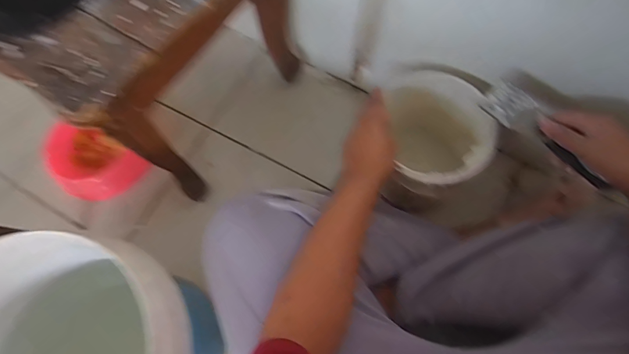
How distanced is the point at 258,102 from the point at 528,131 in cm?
56.8

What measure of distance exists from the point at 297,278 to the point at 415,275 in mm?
223

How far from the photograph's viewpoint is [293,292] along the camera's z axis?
1.241ft

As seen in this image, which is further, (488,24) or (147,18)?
(488,24)

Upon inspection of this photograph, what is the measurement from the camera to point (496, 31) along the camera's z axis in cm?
48.1

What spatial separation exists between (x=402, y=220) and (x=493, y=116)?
0.195m

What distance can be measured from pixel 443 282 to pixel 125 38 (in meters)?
0.510

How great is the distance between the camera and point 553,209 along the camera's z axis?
56.2cm

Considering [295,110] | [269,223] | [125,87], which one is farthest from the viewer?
[295,110]

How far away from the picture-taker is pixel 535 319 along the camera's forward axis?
46.1 centimetres

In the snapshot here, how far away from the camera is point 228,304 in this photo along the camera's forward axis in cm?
43.2

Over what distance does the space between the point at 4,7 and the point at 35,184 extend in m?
0.526

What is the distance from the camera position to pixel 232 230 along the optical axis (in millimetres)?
441

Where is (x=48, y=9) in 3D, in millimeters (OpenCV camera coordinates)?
(-296, -187, 404)

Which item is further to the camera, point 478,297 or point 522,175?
point 522,175

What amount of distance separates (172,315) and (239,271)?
8.6 centimetres

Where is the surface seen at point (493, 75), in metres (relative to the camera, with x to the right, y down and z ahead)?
(0.276, -0.156, 0.561)

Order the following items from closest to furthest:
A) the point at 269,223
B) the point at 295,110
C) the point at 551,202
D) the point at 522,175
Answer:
the point at 269,223 → the point at 551,202 → the point at 522,175 → the point at 295,110

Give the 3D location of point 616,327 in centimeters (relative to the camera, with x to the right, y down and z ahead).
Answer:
(33.4, 16.6, 40.2)

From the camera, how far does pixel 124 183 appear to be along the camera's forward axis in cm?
75.5

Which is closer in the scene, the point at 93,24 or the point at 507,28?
the point at 93,24

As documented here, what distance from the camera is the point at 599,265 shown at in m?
0.426

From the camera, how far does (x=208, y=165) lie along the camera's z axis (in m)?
0.732
